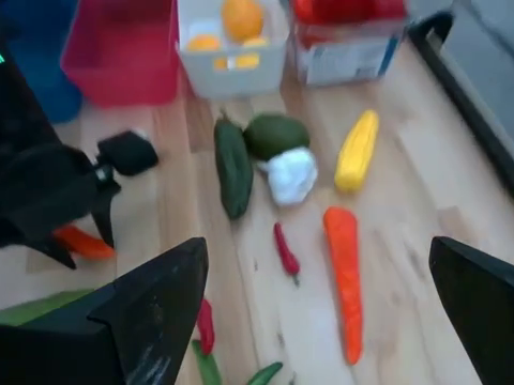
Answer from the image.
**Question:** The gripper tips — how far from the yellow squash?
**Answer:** 0.298 m

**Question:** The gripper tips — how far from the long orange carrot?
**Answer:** 0.231 m

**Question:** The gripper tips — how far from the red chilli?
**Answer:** 0.248 m

